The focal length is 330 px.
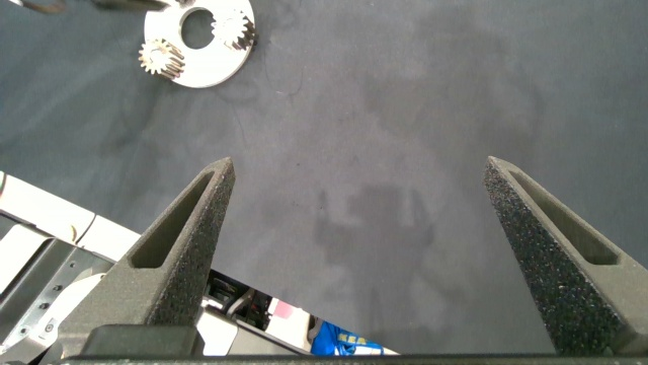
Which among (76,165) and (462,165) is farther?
(76,165)

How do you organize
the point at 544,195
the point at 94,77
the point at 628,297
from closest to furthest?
1. the point at 628,297
2. the point at 544,195
3. the point at 94,77

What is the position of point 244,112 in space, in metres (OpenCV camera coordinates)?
(-0.100, -0.085, 0.394)

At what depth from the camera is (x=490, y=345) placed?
361 millimetres

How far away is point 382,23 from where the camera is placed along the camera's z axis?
14.52 inches

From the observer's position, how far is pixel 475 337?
1.192ft

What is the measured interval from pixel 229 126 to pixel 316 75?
12.1cm

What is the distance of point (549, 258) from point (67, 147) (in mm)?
530

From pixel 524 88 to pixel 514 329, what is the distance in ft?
0.857

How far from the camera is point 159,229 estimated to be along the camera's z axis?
3.55 inches

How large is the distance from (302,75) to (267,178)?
12.8cm

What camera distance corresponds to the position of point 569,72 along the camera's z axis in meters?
0.344

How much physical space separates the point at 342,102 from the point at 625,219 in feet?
1.058

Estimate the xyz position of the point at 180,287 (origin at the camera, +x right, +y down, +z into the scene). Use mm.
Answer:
(-37, 26, 82)

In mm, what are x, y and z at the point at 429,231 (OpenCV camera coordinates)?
(113, 54, 368)

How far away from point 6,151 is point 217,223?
1.696ft

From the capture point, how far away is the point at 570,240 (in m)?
0.093

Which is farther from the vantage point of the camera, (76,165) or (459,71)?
(76,165)

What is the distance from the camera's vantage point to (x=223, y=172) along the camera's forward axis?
11.6 centimetres

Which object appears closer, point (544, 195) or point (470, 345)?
point (544, 195)

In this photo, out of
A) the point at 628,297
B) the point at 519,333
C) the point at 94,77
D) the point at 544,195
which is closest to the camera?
the point at 628,297

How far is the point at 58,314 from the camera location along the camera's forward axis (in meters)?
0.442

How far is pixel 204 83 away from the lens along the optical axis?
0.391 meters
